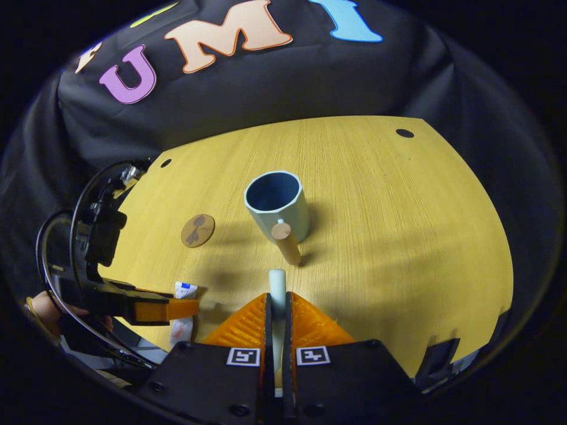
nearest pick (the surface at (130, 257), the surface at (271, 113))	the surface at (130, 257)
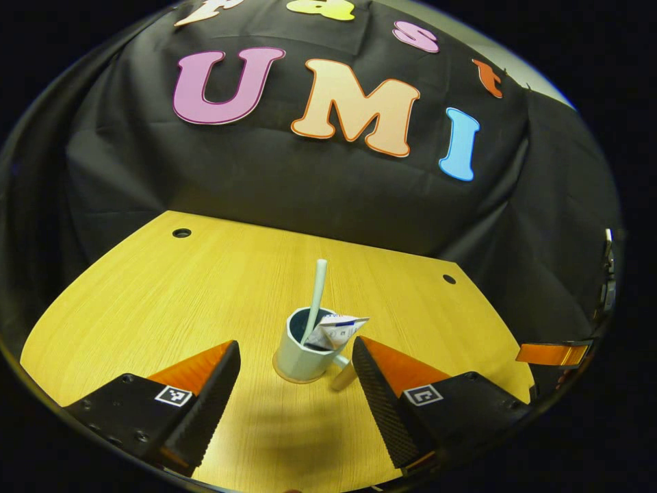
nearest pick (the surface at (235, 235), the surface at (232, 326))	the surface at (232, 326)
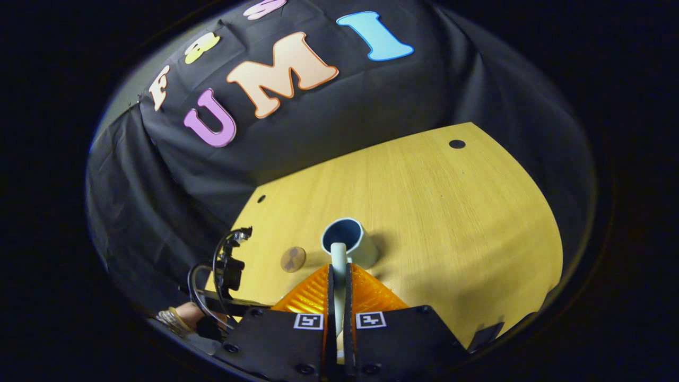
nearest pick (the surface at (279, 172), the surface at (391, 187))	the surface at (391, 187)
